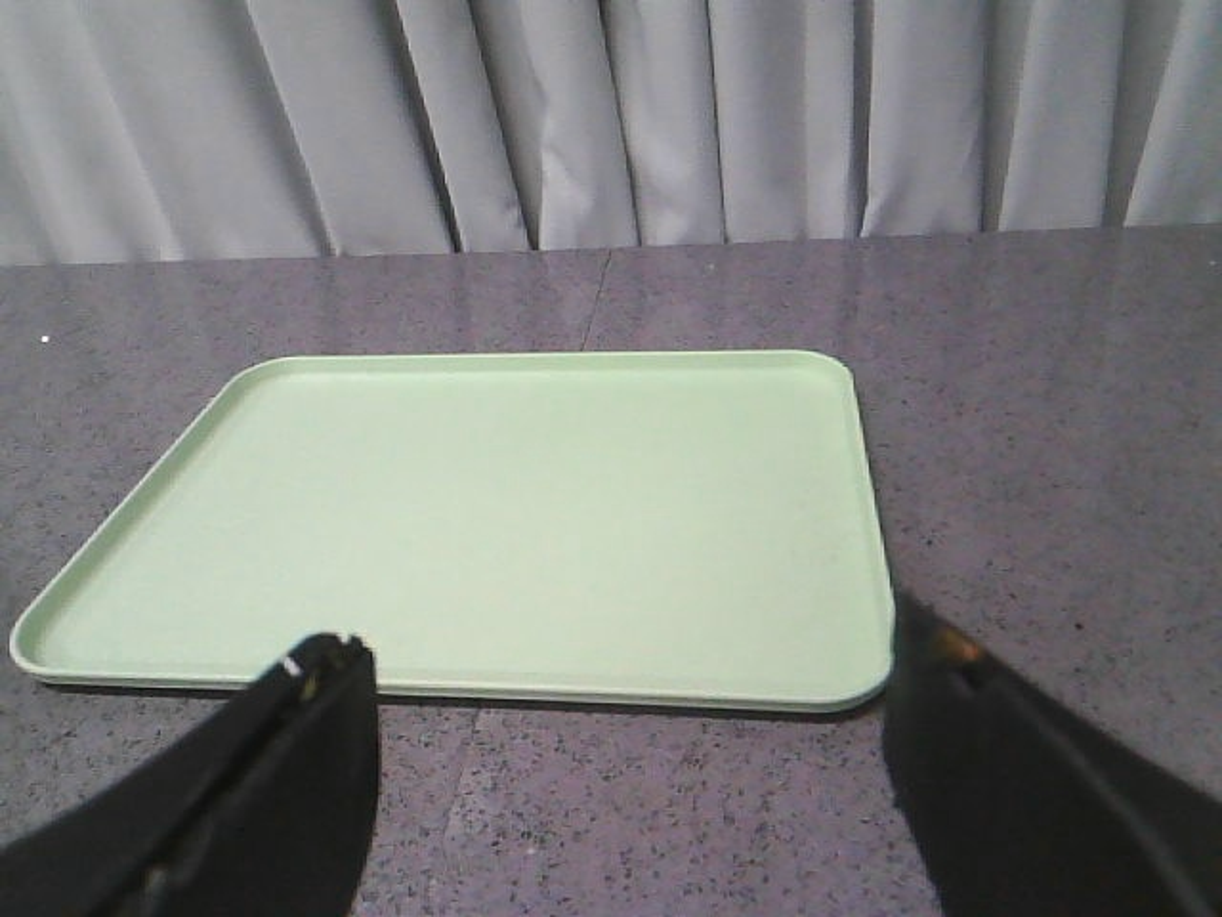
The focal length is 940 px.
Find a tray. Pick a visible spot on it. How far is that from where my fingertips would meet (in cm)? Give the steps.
Where the fingertips would meet: at (629, 694), depth ≈ 11.7 cm
Tray: at (545, 526), depth ≈ 45.3 cm
Ahead = object depth − fingertip depth = 45.3 − 11.7 = 33.6 cm
Right of the fingertips ≈ -3.2 cm
Down from the fingertips ≈ 1.1 cm
Total distance = √(ahead² + right² + down²) = √(33.6² + (-3.2)² + 1.1²) = 33.8 cm
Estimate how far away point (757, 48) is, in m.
0.664
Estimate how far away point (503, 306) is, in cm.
68.5
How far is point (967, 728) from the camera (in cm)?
9.2
